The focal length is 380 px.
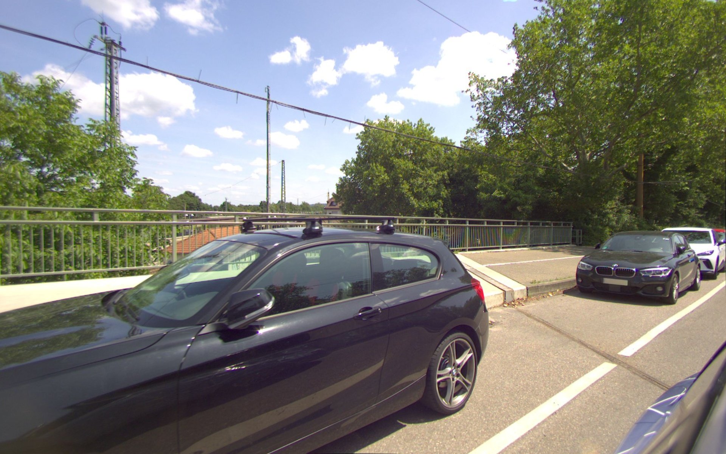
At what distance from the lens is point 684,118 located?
21.7 metres

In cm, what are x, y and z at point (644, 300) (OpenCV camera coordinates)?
(578, 152, 758)

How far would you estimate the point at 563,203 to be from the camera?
2406 cm

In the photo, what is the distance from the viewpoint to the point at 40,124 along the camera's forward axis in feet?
29.2

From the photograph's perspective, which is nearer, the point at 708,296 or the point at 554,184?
the point at 708,296

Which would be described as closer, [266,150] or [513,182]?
[513,182]

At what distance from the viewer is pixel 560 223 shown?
23410 mm

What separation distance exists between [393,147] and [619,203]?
2960 cm

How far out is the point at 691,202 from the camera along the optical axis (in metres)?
36.6

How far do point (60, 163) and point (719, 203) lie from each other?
7105cm

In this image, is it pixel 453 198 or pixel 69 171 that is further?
pixel 453 198

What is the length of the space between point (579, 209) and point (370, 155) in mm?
32903

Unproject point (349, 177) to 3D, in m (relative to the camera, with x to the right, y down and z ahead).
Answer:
(-1.25, -6.36, 55.29)

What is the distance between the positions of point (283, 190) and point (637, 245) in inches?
2333

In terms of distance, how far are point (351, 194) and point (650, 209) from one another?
34.6 meters

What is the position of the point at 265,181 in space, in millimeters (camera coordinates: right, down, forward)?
(-13602, -5870, 55252)

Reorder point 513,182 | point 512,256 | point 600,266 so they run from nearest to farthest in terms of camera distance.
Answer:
1. point 600,266
2. point 512,256
3. point 513,182

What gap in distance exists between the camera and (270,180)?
182 ft

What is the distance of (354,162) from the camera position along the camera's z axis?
5222cm

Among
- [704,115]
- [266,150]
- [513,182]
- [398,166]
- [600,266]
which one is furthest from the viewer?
[266,150]

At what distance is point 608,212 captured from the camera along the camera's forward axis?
2489 cm

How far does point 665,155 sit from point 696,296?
30634mm

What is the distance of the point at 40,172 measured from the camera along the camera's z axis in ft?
37.8
